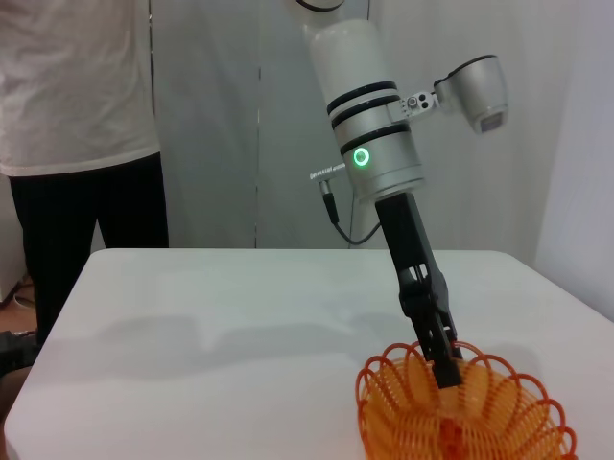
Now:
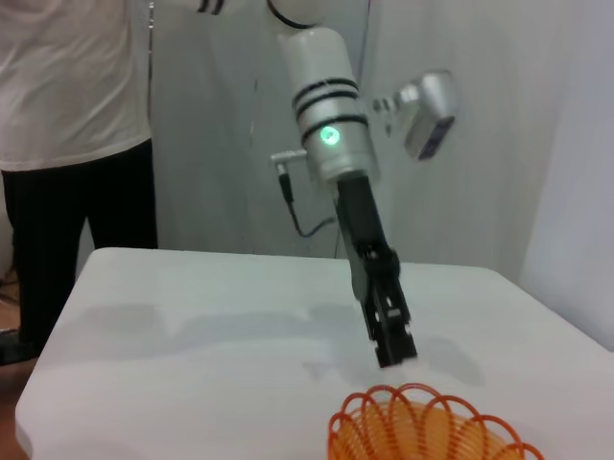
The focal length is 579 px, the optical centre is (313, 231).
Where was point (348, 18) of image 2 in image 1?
[351, 1]
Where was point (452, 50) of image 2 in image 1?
[457, 27]
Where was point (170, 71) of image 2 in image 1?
[173, 66]
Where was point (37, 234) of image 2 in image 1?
[47, 238]
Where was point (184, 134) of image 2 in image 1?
[191, 130]
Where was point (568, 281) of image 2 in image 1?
[585, 262]
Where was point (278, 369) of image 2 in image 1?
[280, 371]
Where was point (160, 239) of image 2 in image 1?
[171, 236]
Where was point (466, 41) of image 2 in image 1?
[471, 17]
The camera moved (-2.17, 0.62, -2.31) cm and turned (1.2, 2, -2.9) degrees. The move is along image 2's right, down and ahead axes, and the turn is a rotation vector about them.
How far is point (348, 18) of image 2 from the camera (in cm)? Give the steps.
In image 1: (351, 1)
Lens distortion: small
Corrected for the turn = (351, 1) rotated by (-1.2, -2, 2.9) degrees = (342, 17)
Shift in x = 342 − 348 = -6 px, too small to triangulate
Estimated depth ≈ 171.4 cm
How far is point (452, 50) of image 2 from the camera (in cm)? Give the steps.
In image 1: (457, 27)
Lens distortion: small
Corrected for the turn = (457, 27) rotated by (-1.2, -2, 2.9) degrees = (444, 49)
Shift in x = 444 − 452 = -8 px, too small to triangulate
Estimated depth ≈ 118.6 cm
